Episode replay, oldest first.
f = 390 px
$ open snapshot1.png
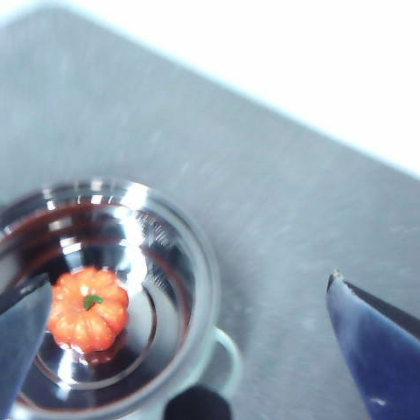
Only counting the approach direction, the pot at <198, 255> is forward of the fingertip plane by 22.1 centimeters.
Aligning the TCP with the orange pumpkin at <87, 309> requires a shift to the left.
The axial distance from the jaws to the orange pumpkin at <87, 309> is 18.5 centimeters.
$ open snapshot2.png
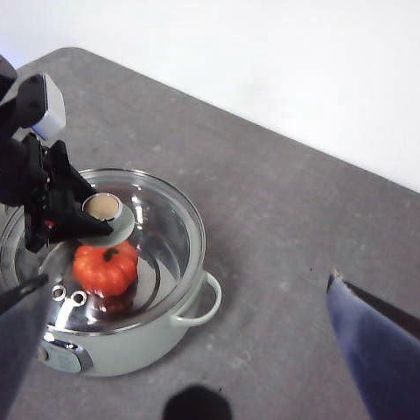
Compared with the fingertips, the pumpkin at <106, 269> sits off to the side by 10.0 centimeters to the left.
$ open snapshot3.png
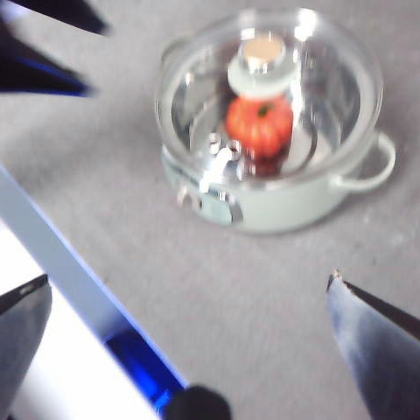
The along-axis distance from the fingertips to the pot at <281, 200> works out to 26.1 centimeters.
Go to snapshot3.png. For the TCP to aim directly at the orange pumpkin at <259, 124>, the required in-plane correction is 7.8 centimeters to the right and 0.0 centimeters up.
